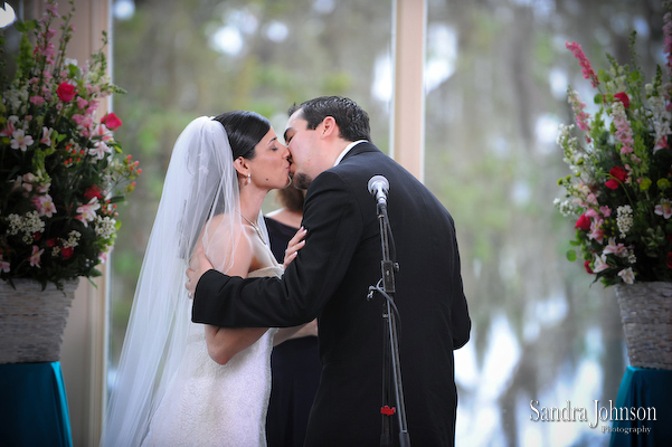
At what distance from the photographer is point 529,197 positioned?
4.21m

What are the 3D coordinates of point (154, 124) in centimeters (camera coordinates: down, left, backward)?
(-64, 117, -411)

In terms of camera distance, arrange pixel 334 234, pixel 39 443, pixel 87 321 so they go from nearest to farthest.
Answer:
pixel 334 234
pixel 39 443
pixel 87 321

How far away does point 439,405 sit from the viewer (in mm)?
2012

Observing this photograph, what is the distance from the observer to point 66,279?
284 centimetres

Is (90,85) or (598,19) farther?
(598,19)

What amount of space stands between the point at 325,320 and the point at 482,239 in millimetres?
2353

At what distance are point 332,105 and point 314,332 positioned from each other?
1.20 m

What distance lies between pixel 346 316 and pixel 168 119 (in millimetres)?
2579

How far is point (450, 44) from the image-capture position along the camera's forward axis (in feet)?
13.8

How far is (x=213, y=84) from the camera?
4.14 m

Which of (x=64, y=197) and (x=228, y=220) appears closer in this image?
(x=228, y=220)

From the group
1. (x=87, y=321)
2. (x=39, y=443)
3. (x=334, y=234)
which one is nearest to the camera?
(x=334, y=234)

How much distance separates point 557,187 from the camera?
421 cm

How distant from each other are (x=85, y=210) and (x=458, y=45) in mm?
2629

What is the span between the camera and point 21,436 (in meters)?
2.73

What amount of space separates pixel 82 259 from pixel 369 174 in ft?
5.04

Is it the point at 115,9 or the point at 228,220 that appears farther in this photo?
the point at 115,9

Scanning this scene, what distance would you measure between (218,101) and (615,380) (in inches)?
123

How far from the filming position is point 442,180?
4.20 m

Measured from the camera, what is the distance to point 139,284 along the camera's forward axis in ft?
7.91

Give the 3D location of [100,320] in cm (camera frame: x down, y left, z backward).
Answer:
(60, 146, -394)

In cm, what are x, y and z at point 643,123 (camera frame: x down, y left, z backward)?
(-47, -143, -295)
